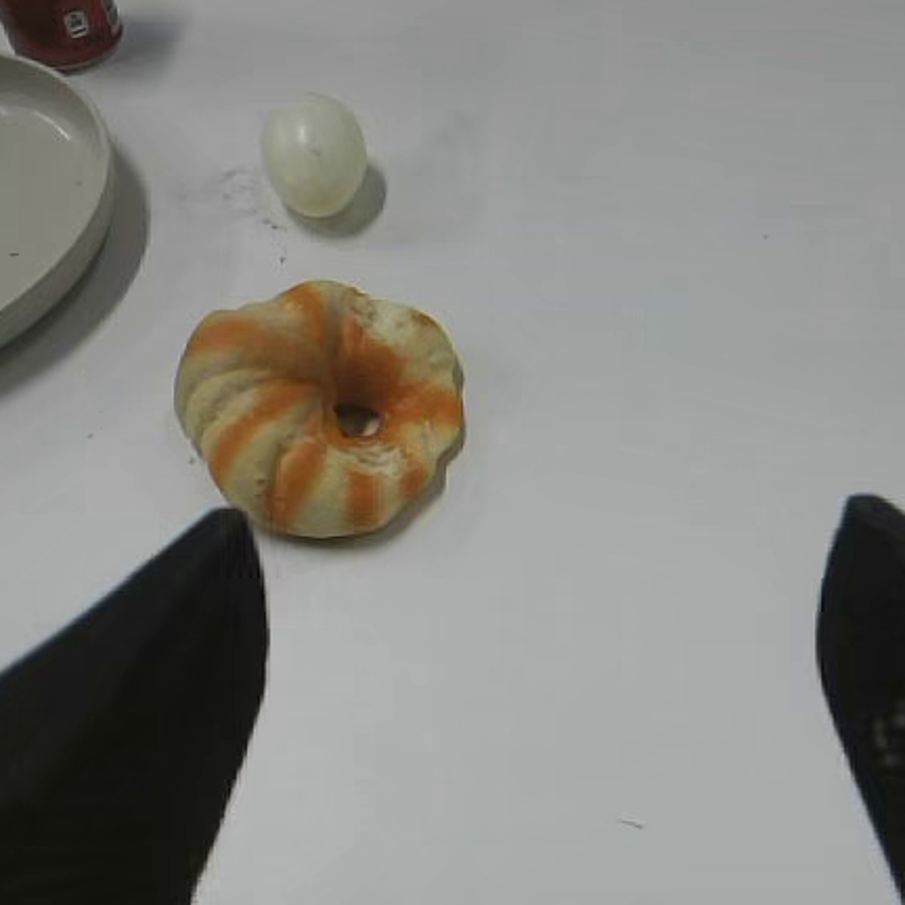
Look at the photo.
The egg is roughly 5 cm across.
